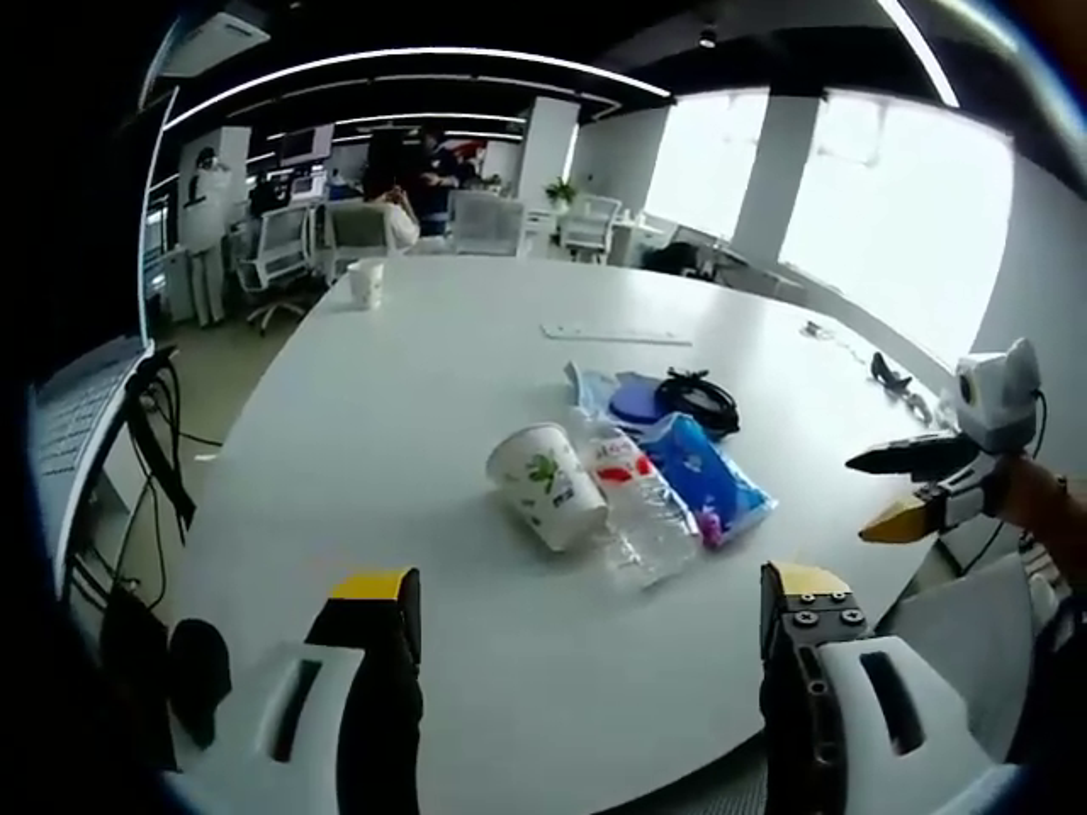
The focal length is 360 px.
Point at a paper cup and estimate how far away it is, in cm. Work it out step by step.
Pixel: (547, 484)
Opposite edges: (513, 434), (584, 540)
Size in the image = √((584 - 513)² + (540 - 434)²) = 128 px
True size ≈ 9.5 cm
Distance from the camera = focal length · true size / size in the image = 360 · 9.5 / 128 = 26.7 cm
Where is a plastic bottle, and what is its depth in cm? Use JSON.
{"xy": [642, 501], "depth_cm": 26.2}
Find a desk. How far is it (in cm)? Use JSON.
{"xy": [425, 340], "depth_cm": 49.5}
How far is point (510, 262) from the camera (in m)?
0.954
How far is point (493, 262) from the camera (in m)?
0.929
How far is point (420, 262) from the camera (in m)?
0.846
